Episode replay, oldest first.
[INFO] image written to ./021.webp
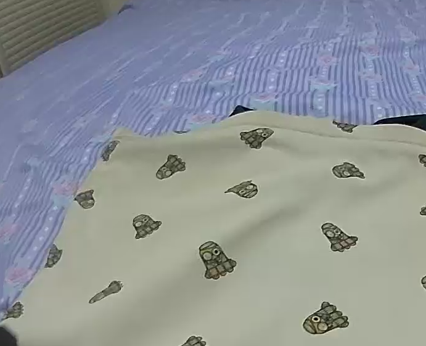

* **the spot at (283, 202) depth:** 9.3 inches
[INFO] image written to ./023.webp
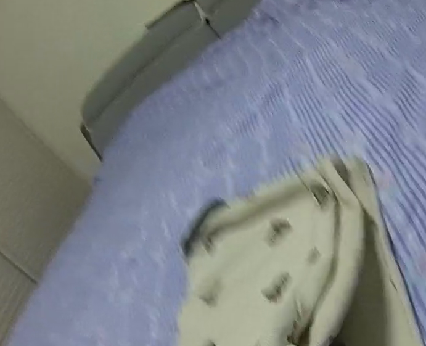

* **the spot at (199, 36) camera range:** 69.6 inches
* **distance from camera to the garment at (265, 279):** 9.4 inches
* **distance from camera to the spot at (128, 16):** 79.1 inches
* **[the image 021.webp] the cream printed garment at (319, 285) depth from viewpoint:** 7.2 inches
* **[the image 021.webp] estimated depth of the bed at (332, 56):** 17.8 inches
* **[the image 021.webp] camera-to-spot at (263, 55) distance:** 19.0 inches
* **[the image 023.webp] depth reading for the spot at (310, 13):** 41.8 inches
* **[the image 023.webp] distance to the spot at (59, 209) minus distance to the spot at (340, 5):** 52.0 inches
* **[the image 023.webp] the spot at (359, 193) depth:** 10.3 inches
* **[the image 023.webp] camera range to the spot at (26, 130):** 94.0 inches
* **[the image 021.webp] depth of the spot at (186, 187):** 10.2 inches
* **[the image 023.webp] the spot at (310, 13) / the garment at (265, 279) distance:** 40.3 inches
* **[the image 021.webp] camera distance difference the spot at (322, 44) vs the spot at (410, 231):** 11.8 inches
